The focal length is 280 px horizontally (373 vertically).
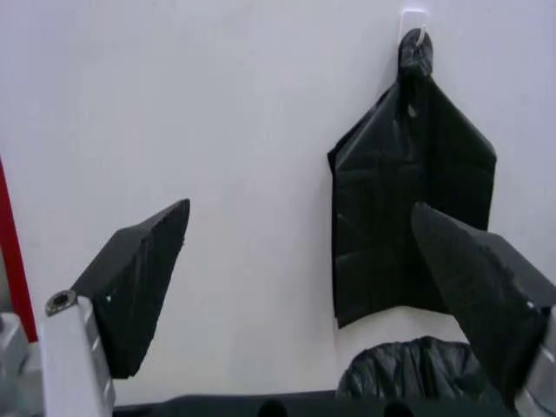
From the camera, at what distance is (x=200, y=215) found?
0.553 m

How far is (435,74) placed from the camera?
1.728 feet

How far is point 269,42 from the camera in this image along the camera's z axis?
0.501m

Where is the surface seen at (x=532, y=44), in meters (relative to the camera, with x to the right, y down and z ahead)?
(0.484, -0.234, 0.526)

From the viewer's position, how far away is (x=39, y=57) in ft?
1.595

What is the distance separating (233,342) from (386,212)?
37.9 centimetres

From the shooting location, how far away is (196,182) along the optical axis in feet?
1.776

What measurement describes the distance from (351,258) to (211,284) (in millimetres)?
286

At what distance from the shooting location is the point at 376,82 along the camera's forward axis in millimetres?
525

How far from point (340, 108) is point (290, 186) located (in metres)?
0.145

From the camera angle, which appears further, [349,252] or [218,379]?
[218,379]

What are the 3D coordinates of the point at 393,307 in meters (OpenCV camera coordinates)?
(0.252, 0.155, 0.596)

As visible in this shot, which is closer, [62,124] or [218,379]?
[62,124]

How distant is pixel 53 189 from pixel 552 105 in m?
0.977

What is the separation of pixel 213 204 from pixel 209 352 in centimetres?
25.0

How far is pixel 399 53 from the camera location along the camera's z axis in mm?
508

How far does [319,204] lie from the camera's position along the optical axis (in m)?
0.563

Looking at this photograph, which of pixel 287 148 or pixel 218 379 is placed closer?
pixel 287 148

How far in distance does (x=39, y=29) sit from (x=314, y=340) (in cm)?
68.1

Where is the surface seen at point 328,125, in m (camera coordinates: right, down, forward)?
(0.101, -0.121, 0.535)

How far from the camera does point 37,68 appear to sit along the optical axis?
48.9 cm
